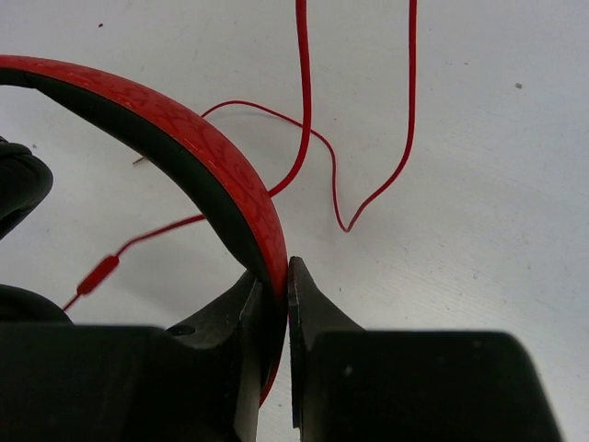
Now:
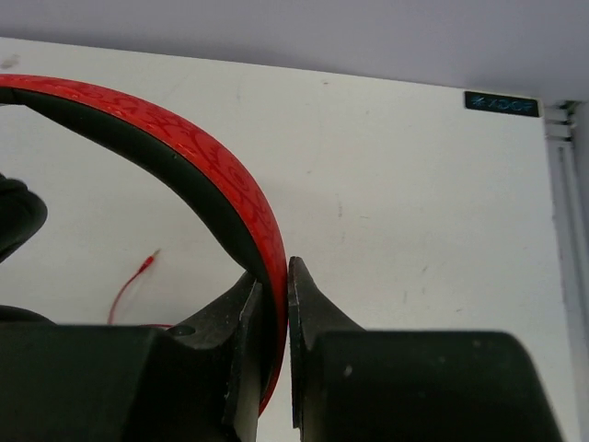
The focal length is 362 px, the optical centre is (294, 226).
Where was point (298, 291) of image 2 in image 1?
on the gripper
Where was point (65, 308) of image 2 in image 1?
[258, 169]
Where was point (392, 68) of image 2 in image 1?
out of view
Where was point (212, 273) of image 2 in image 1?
[439, 173]
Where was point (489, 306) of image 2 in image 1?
out of view
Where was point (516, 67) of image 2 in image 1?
out of view
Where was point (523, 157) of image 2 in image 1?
out of view
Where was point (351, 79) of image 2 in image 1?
out of view
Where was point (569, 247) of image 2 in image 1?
out of view
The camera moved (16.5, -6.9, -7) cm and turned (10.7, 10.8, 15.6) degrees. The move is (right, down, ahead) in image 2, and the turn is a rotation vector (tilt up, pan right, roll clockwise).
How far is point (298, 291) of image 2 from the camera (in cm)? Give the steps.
Match in image 1: it moves with the camera, so can't triangulate
Depth ≈ 11.5 cm
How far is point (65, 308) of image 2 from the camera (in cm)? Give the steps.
Match in image 1: (258, 169)
Lens distortion: small
Without the rotation = (258, 169) rotated by (-10.7, -10.8, -15.6) degrees = (183, 257)
Shift in x = 183 - 65 = 118 px
Pixels from centre = 183 - 294 = -111 px
Depth = (focal length × move right - pixels from centre × move ahead) / shift = (362 × 16.5 - (-111) × (-7)) / 118 = (5973 - 777) / 118 = 5196 / 118 = 44.0 cm
